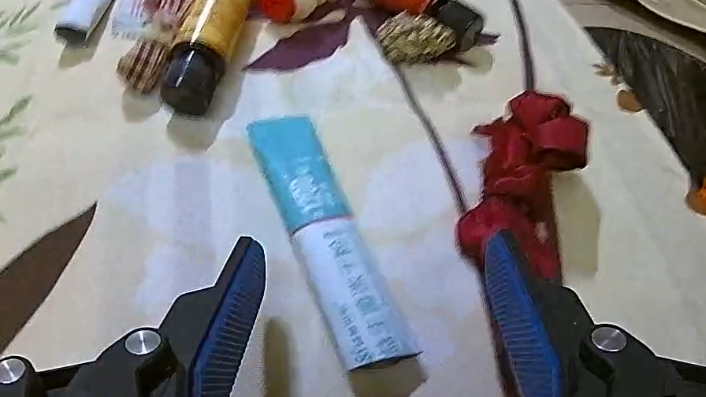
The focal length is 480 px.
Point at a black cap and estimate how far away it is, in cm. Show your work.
Position in the image: (195, 72)
Opposite edges: (180, 114), (202, 48)
Size in the image = sqrt((202 - 180)^2 + (114 - 48)^2) = 70 px
True size ≈ 2.5 cm
Depth = focal length * true size / size in the image = 480 * 2.5 / 70 = 17.1 cm
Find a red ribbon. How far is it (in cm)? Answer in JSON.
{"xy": [540, 139], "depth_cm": 14.3}
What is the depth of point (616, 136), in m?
0.19
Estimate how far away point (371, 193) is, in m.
0.16
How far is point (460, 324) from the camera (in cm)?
13.0
